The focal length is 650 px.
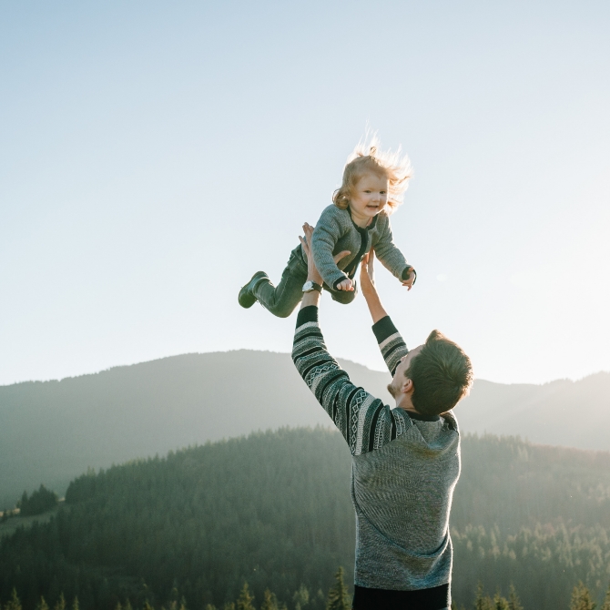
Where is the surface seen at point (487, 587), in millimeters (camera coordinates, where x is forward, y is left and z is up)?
(65312, -18296, -28333)

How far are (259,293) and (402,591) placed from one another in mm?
2594

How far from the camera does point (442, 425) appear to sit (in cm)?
286

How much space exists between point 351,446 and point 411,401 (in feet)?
1.05

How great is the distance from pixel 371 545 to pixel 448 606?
0.48m

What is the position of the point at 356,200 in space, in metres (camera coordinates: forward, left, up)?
(4.25, -0.34, 0.68)

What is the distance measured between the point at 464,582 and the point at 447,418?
70.7 meters

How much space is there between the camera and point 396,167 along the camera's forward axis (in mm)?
4289

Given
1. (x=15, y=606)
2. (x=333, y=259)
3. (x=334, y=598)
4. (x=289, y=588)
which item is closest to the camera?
(x=333, y=259)

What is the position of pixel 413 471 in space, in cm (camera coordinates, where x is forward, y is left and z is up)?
(271, -45, -69)

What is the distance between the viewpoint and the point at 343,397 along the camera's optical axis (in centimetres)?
263

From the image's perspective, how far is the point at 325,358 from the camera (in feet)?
9.02

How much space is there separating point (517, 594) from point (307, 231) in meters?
70.3

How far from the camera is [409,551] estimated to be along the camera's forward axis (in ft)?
8.95

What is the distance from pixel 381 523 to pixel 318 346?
0.79 meters

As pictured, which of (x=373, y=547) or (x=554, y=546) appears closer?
(x=373, y=547)

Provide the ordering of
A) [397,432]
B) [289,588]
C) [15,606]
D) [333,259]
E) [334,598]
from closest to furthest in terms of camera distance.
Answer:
[397,432] → [333,259] → [334,598] → [15,606] → [289,588]

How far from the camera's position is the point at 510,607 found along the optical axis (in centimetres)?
4825

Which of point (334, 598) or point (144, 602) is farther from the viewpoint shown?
point (144, 602)

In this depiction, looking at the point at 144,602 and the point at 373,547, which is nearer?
the point at 373,547

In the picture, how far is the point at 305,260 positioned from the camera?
438 cm

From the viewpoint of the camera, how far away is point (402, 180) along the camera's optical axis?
173 inches

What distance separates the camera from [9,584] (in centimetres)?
7525
